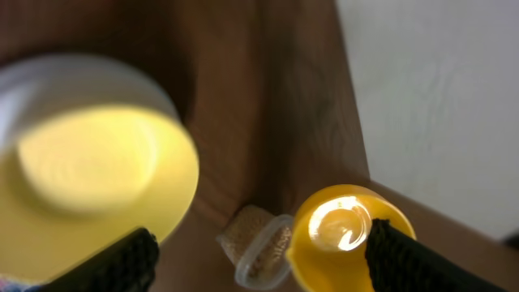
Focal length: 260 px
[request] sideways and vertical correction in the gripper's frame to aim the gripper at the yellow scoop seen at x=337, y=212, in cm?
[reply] The gripper should go 4.5 centimetres to the right and 2.8 centimetres down.
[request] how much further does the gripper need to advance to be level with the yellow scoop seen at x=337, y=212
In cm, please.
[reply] Roughly 4.9 centimetres ahead of the tips.
